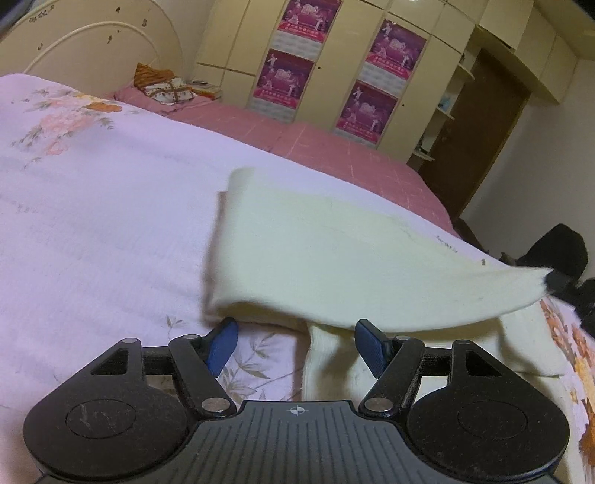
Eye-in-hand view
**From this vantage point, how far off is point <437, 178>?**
I'd say 274.9 cm.

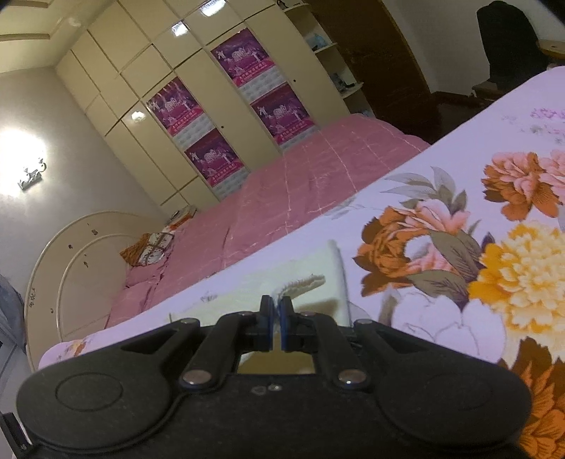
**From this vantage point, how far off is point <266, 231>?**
I'd say 105.5 cm.

